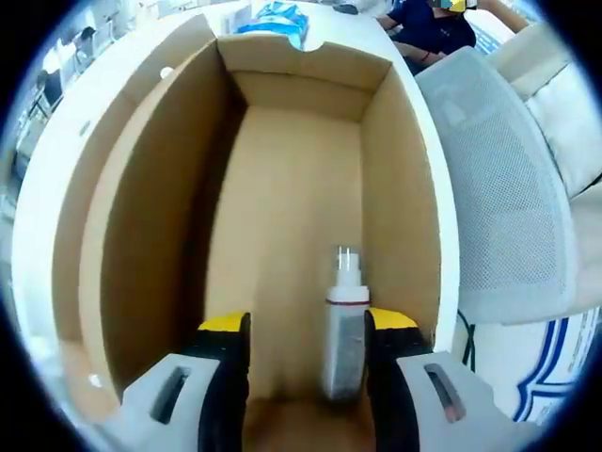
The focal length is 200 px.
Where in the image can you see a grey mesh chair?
[507,187]

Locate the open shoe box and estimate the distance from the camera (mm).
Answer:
(301,187), 168 mm

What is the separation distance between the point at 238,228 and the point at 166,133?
9.0cm

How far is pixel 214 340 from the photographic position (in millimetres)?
73

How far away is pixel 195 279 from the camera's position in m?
0.134

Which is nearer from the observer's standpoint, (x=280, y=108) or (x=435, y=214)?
(x=435, y=214)

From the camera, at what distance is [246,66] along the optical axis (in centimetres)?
12.8

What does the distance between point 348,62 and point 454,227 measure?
0.149 metres

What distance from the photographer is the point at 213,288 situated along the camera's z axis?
135mm

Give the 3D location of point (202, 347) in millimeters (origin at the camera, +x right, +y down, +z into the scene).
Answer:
(-46, 54, 66)

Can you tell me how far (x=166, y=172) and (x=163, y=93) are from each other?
51mm

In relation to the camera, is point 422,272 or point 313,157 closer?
point 422,272

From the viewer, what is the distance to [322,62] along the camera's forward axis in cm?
12.7

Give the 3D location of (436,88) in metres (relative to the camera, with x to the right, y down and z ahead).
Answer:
(0.241, -0.253, 0.248)

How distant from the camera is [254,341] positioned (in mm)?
131

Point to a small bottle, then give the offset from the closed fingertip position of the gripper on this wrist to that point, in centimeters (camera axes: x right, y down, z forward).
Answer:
(343, 330), offset (2.6, 1.9, -0.8)

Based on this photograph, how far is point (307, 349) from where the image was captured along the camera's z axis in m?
0.135

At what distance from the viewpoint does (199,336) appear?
0.073m

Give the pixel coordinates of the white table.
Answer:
(66, 170)

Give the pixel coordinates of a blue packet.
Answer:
(277, 21)

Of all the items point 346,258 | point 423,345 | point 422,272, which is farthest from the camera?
point 346,258

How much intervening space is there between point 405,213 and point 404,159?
35 millimetres
